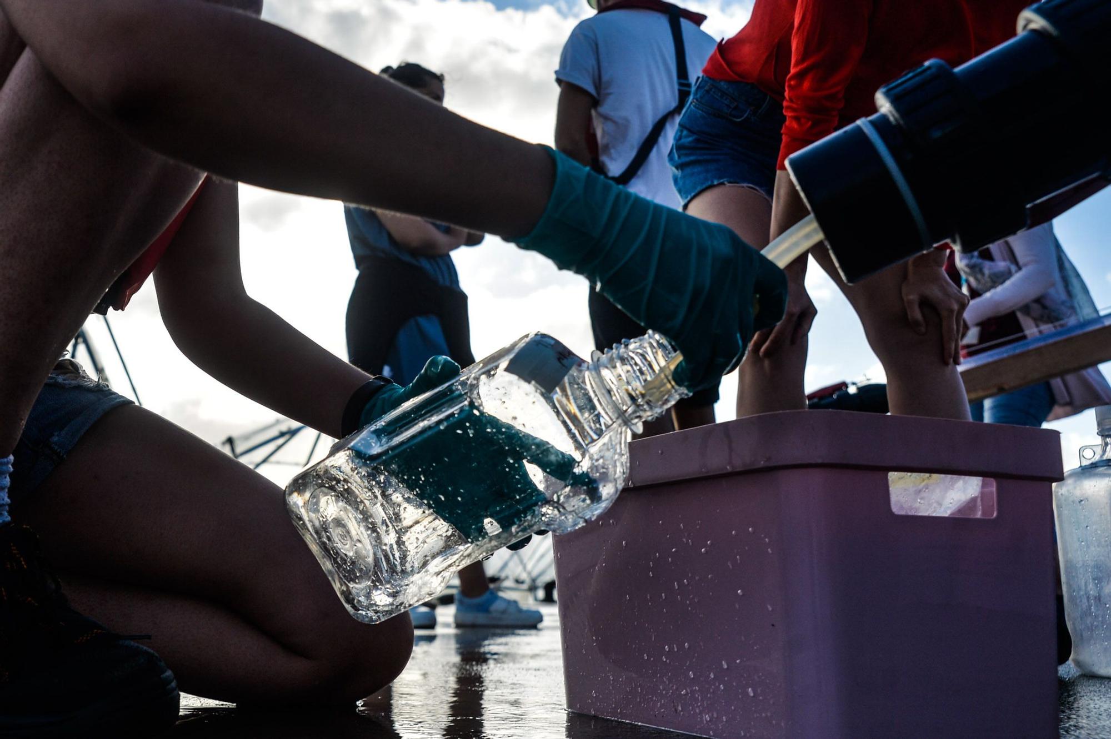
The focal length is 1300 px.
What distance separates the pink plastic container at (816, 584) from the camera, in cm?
92.6 cm.

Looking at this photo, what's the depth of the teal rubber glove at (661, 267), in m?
0.870 m.

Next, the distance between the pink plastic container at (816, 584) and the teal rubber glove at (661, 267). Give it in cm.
25.6 cm.

